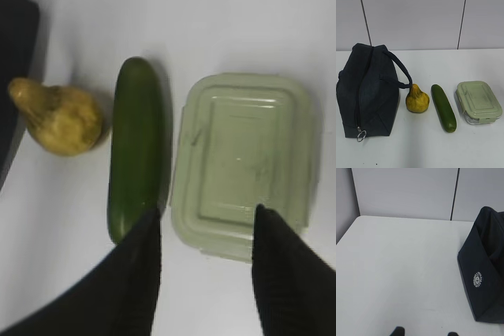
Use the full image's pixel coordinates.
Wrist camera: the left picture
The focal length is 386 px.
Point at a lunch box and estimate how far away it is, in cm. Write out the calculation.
Position in the image: (242, 165)
Edge pixels: (235, 259), (259, 74)
Size in the image = √((259 − 235)² + (259 − 74)²) = 187 px
Actual size ≈ 14.8 cm
Depth = focal length × actual size / size in the image = 386 × 14.8 / 187 = 30.5 cm
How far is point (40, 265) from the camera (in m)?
0.396
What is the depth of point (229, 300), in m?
0.341
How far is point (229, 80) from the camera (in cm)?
31.7
